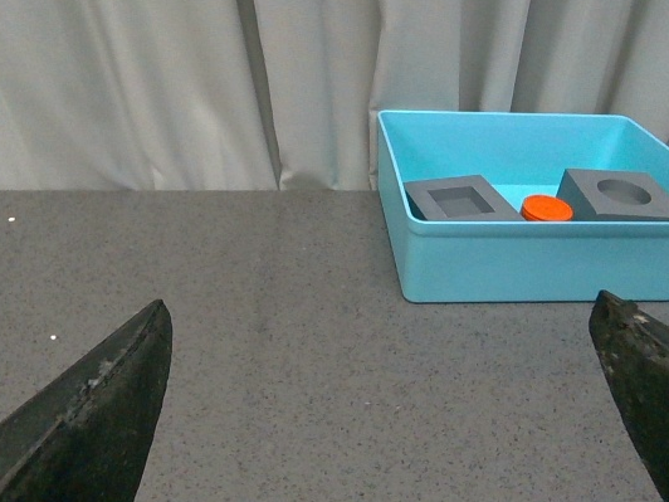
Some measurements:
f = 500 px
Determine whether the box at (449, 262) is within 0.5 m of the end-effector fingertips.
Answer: Yes
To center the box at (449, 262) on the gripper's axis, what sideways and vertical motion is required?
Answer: 0.099 m to the right, 0.189 m down
